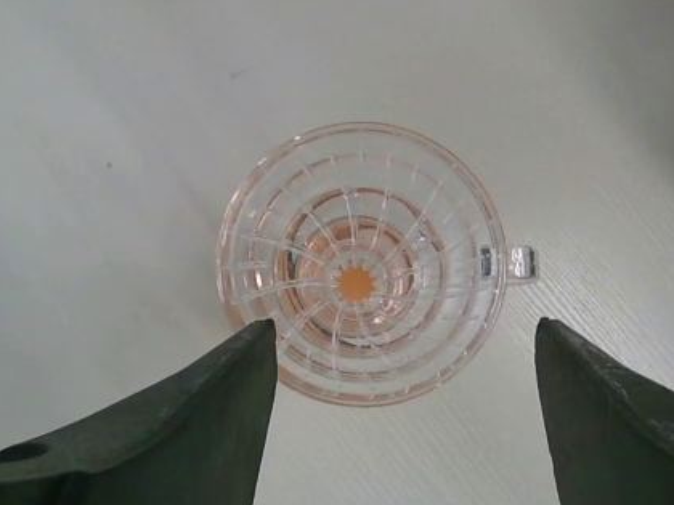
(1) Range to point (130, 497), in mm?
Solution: 75 millimeters
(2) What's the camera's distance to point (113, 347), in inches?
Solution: 16.7 inches
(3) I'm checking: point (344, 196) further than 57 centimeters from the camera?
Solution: no
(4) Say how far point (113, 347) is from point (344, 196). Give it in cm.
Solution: 23.2 centimeters
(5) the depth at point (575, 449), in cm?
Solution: 11.0 centimeters
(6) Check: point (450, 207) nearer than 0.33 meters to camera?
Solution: yes
